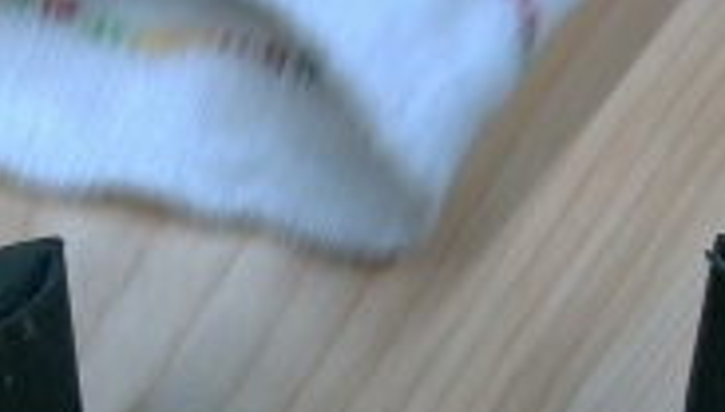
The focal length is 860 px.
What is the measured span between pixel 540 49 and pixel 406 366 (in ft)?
0.206

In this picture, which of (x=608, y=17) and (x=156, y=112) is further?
(x=608, y=17)

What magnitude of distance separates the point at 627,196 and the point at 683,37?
37mm

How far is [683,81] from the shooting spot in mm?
149

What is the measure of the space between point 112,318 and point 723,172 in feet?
0.316

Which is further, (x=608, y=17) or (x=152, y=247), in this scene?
(x=608, y=17)

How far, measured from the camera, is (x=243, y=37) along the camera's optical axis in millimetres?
141

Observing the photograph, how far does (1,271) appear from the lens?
0.277ft

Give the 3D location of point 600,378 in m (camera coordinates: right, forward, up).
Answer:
(0.033, 0.118, -0.024)

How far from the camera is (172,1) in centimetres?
13.8

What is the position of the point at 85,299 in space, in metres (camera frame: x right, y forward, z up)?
(-0.038, 0.116, -0.013)

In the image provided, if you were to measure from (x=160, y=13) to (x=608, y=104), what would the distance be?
74mm

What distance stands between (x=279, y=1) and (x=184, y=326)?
0.044 m

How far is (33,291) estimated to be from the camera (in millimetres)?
83

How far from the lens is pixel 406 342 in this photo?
118 millimetres

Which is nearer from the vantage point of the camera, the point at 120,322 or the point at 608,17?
the point at 120,322

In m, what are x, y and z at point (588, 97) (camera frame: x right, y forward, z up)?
(0.037, 0.145, 0.017)

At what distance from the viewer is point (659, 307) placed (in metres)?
0.125

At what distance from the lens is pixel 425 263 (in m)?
0.125

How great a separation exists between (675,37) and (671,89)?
12mm

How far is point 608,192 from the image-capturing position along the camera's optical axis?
0.135 m
